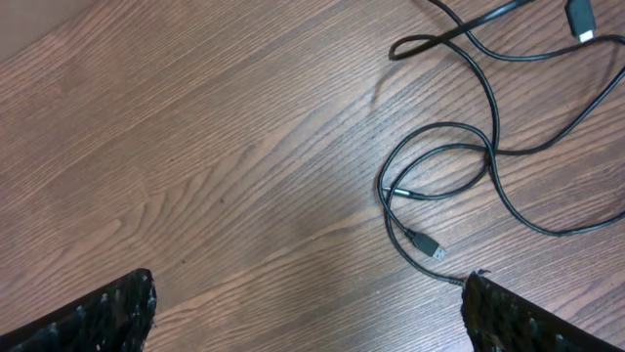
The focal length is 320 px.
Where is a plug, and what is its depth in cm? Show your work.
Pixel: (582, 34)
Edge pixels: (569, 22), (592, 18)
Span in pixels = √((592 - 569)² + (22 - 18)²) = 23 px
Actual span ≈ 2.2 cm
Distance = focal length · actual span / span in pixels = 320 · 2.2 / 23 = 30.6 cm
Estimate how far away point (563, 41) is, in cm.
31.6
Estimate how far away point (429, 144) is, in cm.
33.1
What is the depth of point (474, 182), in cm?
32.2
